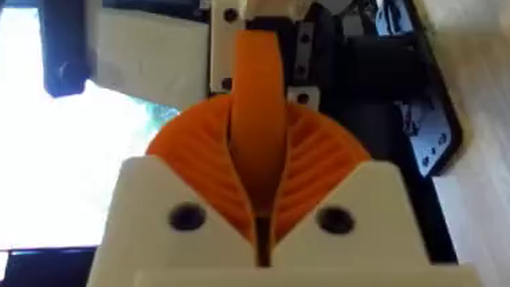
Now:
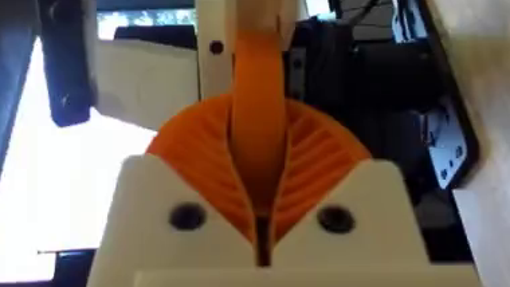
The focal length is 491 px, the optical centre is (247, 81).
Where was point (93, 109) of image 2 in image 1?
[89, 81]
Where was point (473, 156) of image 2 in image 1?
[456, 143]
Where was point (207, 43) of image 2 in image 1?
[221, 11]
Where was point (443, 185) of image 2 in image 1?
[424, 173]
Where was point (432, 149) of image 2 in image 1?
[414, 138]
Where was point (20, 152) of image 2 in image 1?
out of view
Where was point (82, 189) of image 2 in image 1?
[37, 188]
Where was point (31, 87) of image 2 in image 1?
out of view
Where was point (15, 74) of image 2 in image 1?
out of view
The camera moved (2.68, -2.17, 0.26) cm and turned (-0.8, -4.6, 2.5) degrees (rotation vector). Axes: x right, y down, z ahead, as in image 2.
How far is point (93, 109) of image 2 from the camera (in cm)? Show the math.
Same point in image 1: (89, 81)
Lens distortion: small
With the camera's turn undone = (89, 81) rotated by (0.8, 4.6, -2.5) degrees = (131, 80)
Disparity in x = 131 − 93 = 38 px
Pixels from centre = 131 − 247 = -116 px
Depth = (focal length × move right − pixels from centre × move ahead) ÷ disparity = (491 × 2.68 − (-116) × 0.26) ÷ 38 = (1315.88 − (-30.16)) ÷ 38 = 1346.04 ÷ 38 = 35.4 cm
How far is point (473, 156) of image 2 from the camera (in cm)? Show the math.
Same point in image 1: (456, 143)
Lens distortion: small
With the camera's turn undone = (456, 143) rotated by (0.8, 4.6, -2.5) degrees = (506, 128)
Disparity in x = 506 − 473 = 33 px
Pixels from centre = 506 − 247 = 259 px
Depth = (focal length × move right − pixels from centre × move ahead) ÷ disparity = (491 × 2.68 − 259 × 0.26) ÷ 33 = (1315.88 − 67.34) ÷ 33 = 1248.54 ÷ 33 = 37.8 cm
